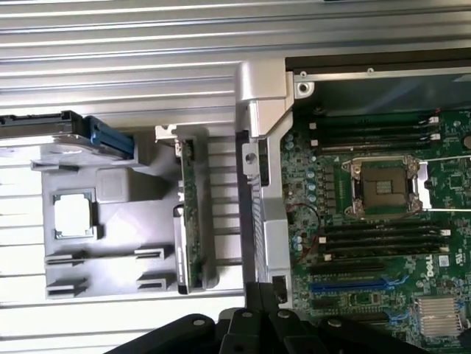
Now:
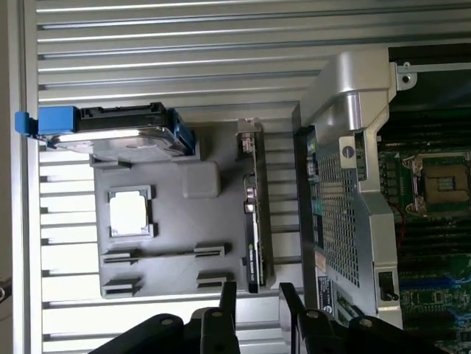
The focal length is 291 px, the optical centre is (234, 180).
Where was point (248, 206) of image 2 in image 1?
[178, 210]
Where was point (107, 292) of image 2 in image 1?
[49, 293]
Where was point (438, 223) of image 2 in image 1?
[376, 226]
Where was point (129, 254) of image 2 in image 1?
[71, 256]
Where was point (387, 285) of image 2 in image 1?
[280, 288]
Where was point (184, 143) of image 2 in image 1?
[116, 148]
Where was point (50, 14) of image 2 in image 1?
[1, 20]
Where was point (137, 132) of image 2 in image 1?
[51, 139]
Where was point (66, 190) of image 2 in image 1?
[15, 193]
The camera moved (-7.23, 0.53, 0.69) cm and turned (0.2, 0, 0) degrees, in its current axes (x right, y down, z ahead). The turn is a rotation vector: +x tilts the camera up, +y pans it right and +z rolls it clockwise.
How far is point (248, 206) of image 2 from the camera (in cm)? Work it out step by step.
In image 1: (178, 210)
Lens distortion: small
With the camera's turn undone = (178, 210) rotated by (-0.2, 0, 0) degrees = (178, 211)
Parallax in x = 178 - 248 = -70 px
Pixels from centre = 178 - 234 = -56 px
Depth = (focal length × move right - pixels from centre × move ahead) / parallax = (291 × (-7.23) - (-56) × 0.69) / (-70) = (-2103.93 - (-38.64)) / (-70) = -2065.29 / (-70) = 29.5 cm
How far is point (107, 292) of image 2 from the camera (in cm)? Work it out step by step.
In image 1: (49, 293)
Lens distortion: small
With the camera's turn undone = (49, 293) rotated by (-0.2, 0, 0) degrees = (49, 294)
Parallax in x = 49 - 107 = -58 px
Pixels from centre = 49 - 234 = -185 px
Depth = (focal length × move right - pixels from centre × move ahead) / parallax = (291 × (-7.23) - (-185) × 0.69) / (-58) = (-2103.93 - (-127.65)) / (-58) = -1976.28 / (-58) = 34.1 cm
